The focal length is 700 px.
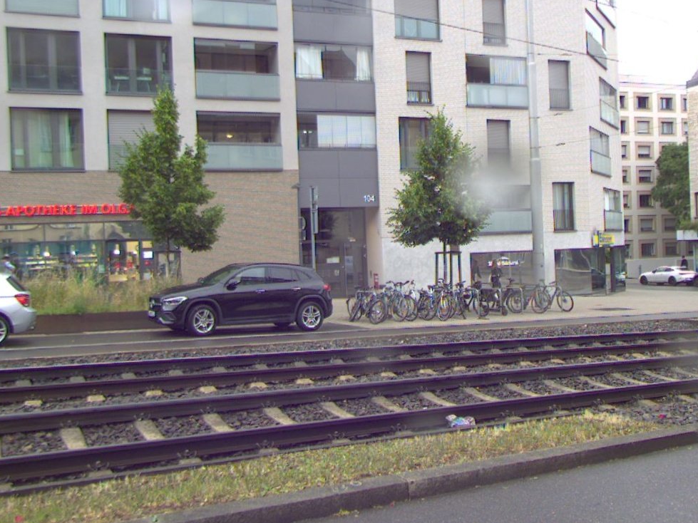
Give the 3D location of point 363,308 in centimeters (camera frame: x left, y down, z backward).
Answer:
(-40, 125, -1964)

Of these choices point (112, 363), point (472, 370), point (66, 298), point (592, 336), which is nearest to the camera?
point (472, 370)

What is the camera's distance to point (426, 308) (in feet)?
68.8

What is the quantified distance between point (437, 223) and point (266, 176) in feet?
29.8

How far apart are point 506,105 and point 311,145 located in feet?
32.3

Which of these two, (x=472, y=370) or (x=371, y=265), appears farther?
(x=371, y=265)

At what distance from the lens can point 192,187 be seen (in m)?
21.1

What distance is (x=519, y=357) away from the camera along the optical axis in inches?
437

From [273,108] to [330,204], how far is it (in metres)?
5.28

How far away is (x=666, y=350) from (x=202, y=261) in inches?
785

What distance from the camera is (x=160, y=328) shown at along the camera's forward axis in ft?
54.0

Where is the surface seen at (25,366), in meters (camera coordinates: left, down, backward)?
(4.21, 1.31, -9.25)

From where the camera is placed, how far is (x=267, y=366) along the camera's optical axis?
9.23 metres

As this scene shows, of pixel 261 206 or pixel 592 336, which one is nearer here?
pixel 592 336

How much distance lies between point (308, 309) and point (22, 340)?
6.37m

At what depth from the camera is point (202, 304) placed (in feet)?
51.8

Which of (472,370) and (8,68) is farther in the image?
(8,68)

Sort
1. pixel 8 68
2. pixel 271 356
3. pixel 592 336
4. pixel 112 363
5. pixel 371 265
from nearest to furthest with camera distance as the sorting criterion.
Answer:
pixel 112 363 → pixel 271 356 → pixel 592 336 → pixel 8 68 → pixel 371 265

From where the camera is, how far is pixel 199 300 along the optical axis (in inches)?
623

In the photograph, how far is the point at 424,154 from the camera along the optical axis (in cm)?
2408

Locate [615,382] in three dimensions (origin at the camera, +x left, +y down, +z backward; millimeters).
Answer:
(-3500, 1519, -9170)

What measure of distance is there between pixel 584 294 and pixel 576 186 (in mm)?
6429

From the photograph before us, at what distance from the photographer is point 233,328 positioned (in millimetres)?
16620
